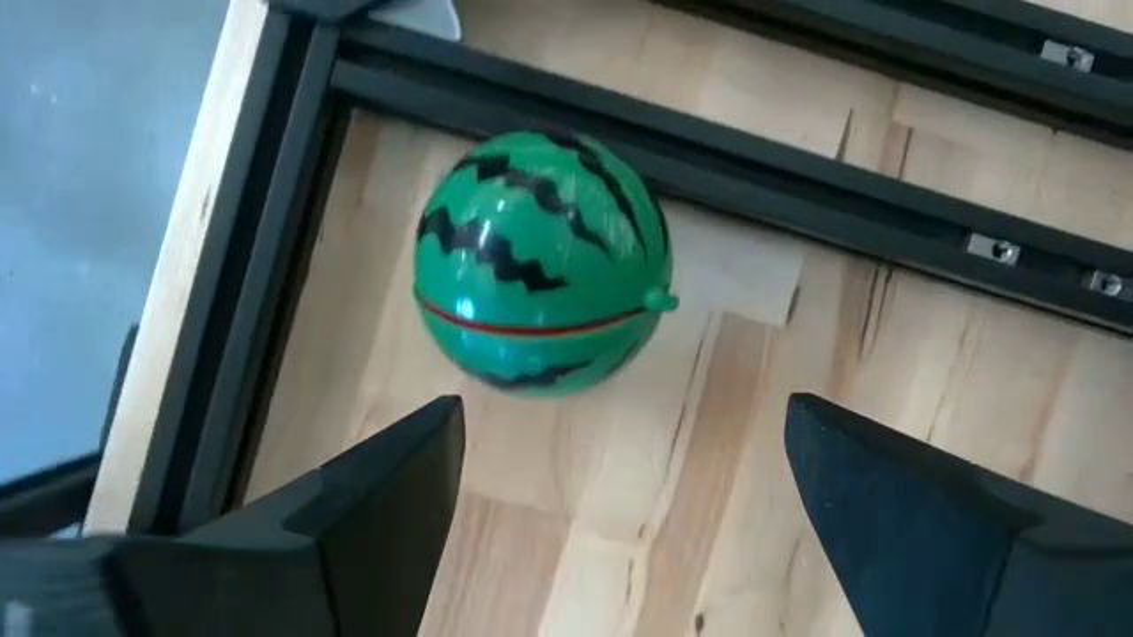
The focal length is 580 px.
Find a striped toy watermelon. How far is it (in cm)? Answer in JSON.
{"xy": [524, 335], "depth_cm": 11.3}
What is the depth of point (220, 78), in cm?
16.7
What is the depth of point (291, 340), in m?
0.172
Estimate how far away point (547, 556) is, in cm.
17.7
